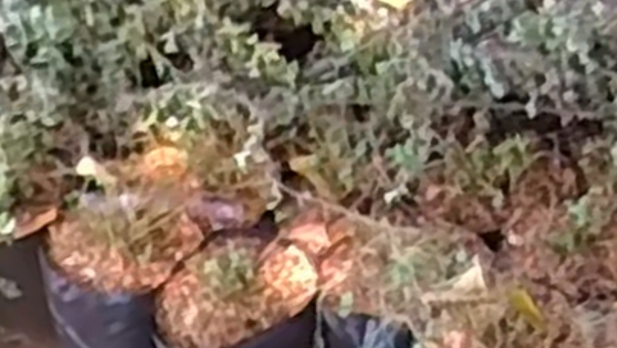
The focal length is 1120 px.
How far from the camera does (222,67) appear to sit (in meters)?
1.17

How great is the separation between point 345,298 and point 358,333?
0.03 m

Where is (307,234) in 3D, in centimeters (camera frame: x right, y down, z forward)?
(-0.1, 5.8, 107.5)

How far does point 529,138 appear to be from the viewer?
1152mm

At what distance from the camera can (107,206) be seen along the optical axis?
3.515 feet

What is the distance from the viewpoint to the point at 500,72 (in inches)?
43.37

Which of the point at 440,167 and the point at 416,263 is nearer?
the point at 416,263

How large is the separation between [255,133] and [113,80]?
203mm

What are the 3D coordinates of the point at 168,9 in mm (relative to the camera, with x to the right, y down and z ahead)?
(-144, -170, 1171)

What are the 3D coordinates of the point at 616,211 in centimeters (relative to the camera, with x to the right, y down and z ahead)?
(28.7, 3.5, 103.4)

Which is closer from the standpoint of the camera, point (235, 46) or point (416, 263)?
point (416, 263)

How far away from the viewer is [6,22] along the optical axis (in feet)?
3.81

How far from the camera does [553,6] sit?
3.672 feet

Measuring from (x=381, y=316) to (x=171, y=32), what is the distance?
15.03 inches

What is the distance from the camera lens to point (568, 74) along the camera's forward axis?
3.599ft

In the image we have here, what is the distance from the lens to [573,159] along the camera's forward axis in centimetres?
112.3

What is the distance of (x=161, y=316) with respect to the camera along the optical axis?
103.3cm

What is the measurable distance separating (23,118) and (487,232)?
1.506 ft

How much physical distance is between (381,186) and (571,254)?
0.19m

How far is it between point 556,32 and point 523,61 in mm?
44
